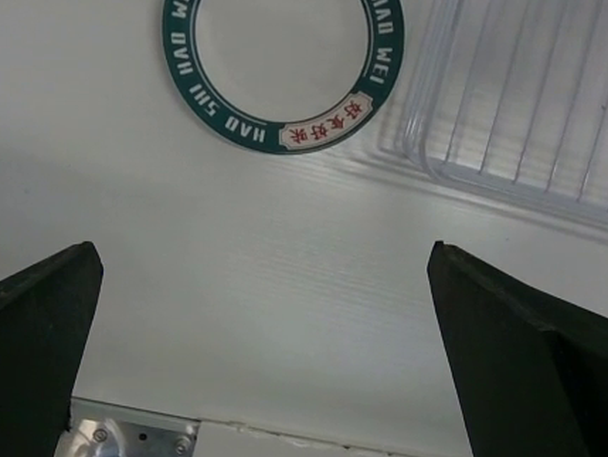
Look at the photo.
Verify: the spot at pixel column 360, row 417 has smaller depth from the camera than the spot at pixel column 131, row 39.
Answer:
no
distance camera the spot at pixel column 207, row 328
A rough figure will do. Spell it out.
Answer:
four hundred thirty-five millimetres
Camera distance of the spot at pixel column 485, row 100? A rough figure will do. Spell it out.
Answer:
four hundred fifty-one millimetres
